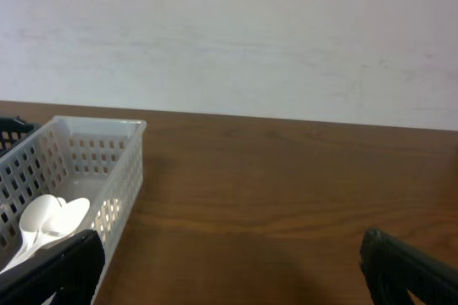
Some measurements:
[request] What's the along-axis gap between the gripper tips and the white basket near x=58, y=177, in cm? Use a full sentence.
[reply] The gripper's remaining advance to be level with the white basket near x=58, y=177 is 24.5 centimetres.
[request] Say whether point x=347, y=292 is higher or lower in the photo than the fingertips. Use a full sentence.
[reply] Point x=347, y=292 is lower in the photo.
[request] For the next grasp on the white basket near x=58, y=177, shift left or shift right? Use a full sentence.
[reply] The side of the gripper that the white basket near x=58, y=177 is on is the left.
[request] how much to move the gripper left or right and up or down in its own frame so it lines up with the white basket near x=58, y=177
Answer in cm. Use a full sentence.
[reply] The in-plane displacement from the gripper axis to the white basket near x=58, y=177 amounts to 22.6 centimetres left and 11.3 centimetres down.
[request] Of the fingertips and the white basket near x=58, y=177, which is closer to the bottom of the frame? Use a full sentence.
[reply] The fingertips are closer to the bottom edge than the white basket near x=58, y=177.
